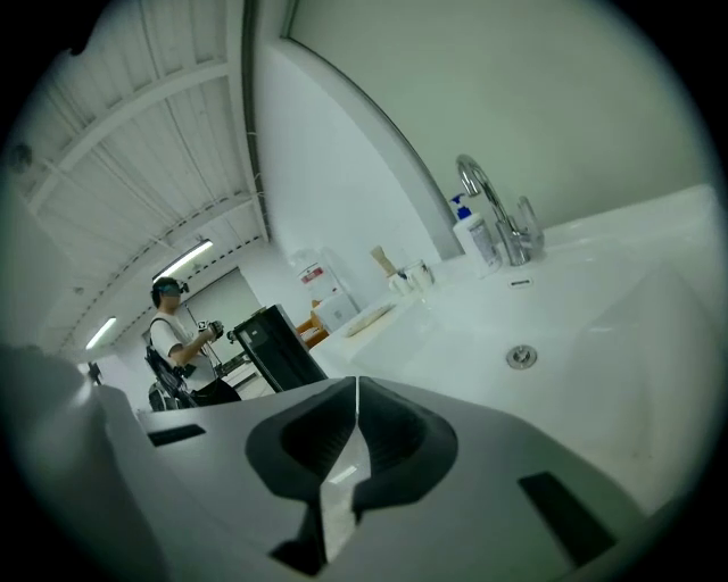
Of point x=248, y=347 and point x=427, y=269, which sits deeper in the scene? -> point x=248, y=347
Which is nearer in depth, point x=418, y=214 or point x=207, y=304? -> point x=418, y=214
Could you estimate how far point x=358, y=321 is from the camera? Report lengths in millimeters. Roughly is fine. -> 607 millimeters
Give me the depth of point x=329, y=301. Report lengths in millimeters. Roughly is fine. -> 1391 millimeters
